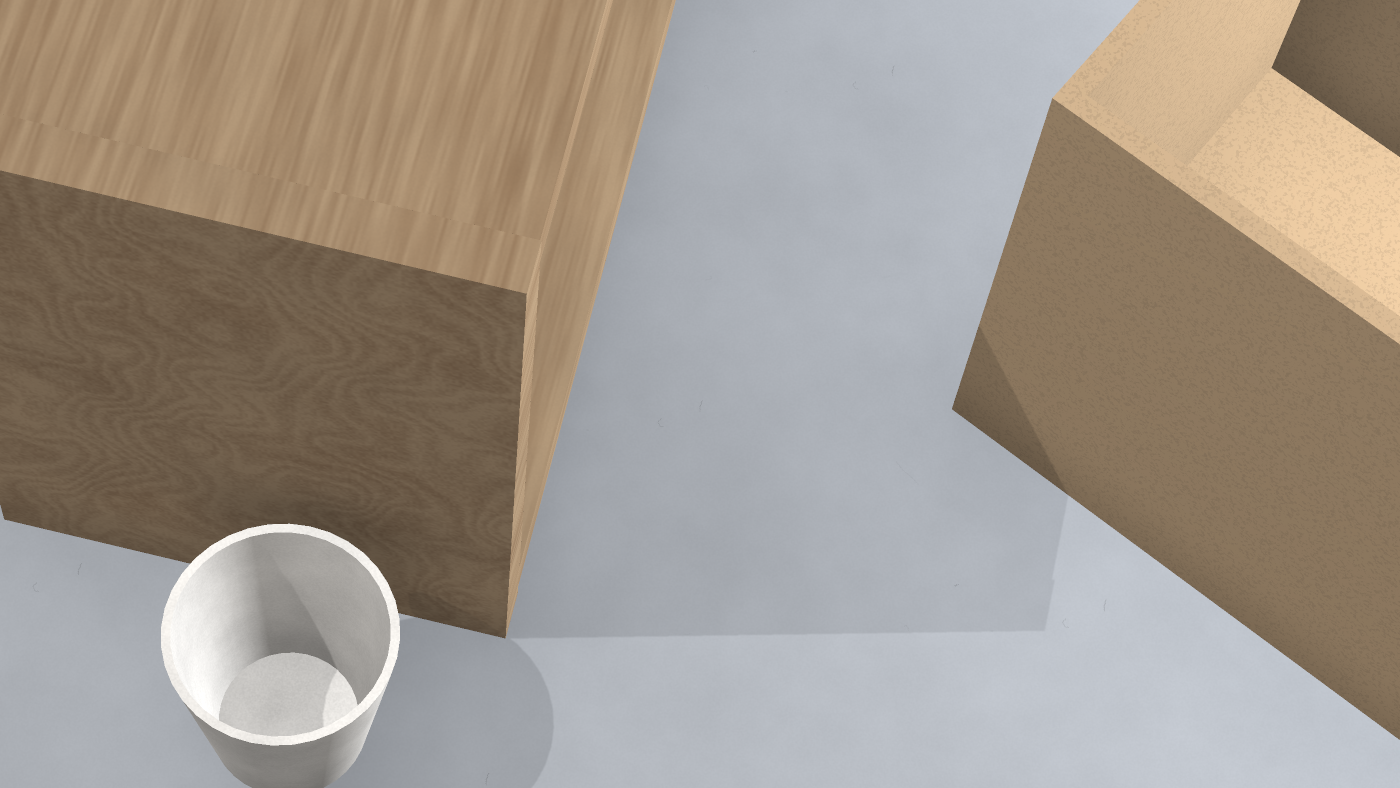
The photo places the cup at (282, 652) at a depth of 118.5 cm.
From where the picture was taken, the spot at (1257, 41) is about 125.0 cm away.
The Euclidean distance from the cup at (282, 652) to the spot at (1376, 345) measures 38.9 cm.
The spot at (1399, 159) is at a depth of 130.3 cm.
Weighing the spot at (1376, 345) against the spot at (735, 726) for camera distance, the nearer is the spot at (1376, 345).
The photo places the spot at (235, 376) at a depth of 105.5 cm.
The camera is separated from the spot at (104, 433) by 111.6 cm.
